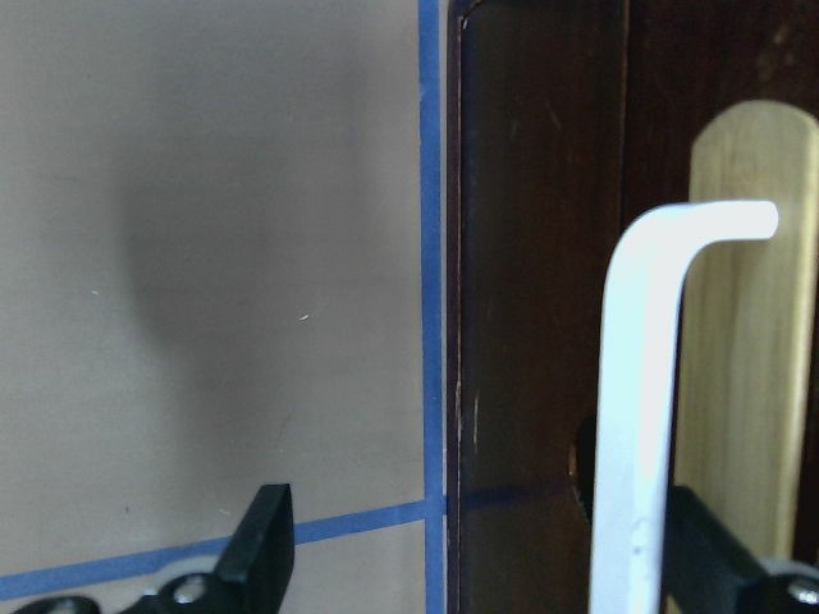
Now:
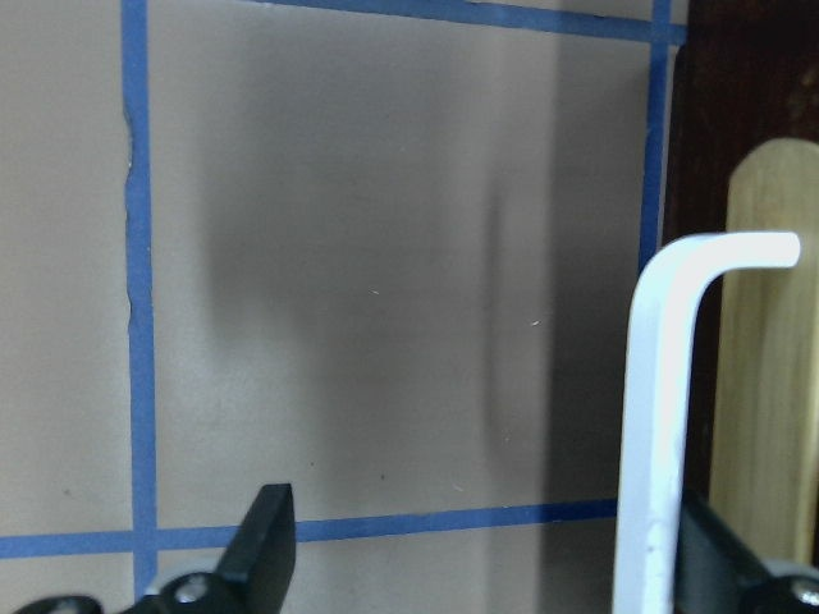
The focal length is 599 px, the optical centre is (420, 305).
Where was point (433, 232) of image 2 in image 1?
[164, 216]
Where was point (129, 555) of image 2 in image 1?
out of view
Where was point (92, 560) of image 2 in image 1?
out of view
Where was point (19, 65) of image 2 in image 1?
out of view
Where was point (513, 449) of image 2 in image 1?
[289, 461]
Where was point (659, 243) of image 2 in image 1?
[443, 221]
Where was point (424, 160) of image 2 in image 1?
[144, 129]
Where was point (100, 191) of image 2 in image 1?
out of view
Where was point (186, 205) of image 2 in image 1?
out of view
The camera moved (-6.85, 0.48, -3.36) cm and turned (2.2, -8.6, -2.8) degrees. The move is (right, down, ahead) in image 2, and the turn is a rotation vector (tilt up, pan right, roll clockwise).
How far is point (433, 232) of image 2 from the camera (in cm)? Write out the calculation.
In image 1: (164, 216)
Lens distortion: small
With the camera's turn undone = (164, 216) rotated by (-2.2, 8.6, 2.8) degrees = (269, 234)
Shift in x = 269 - 433 = -164 px
Pixels from centre = 269 - 420 = -151 px
Depth = (focal length * move right - pixels from centre * move ahead) / shift = (599 * (-6.85) - (-151) * (-3.36)) / (-164) = (-4103.15 - 507.36) / (-164) = -4610.51 / (-164) = 28.1 cm
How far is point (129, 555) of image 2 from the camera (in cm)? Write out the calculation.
In image 1: out of view, so can't triangulate
Depth by eye ~ 27.0 cm
